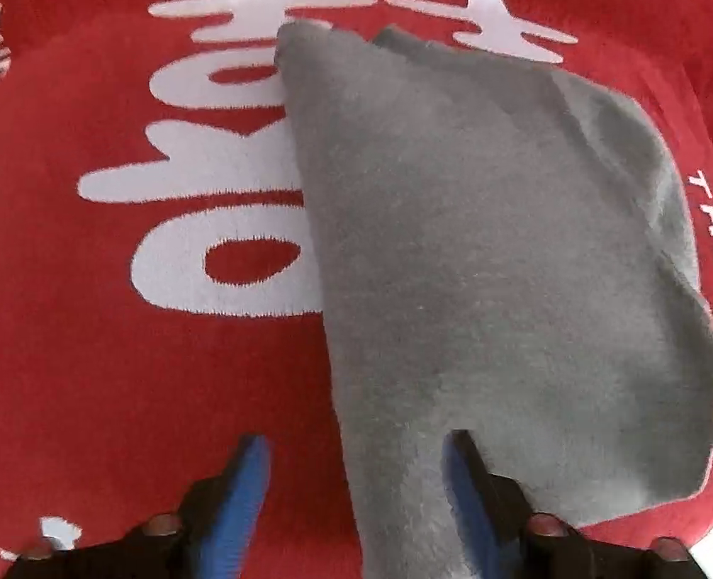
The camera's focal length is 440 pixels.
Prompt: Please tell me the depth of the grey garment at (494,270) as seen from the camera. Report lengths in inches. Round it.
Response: 7 in.

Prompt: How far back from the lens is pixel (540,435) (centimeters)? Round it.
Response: 16 cm.

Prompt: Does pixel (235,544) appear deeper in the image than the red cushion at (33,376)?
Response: No.

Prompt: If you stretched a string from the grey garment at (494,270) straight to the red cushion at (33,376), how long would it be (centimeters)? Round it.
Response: 23 cm.

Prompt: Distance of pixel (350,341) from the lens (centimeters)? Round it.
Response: 16 cm.

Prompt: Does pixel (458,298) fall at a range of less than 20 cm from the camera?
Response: Yes.

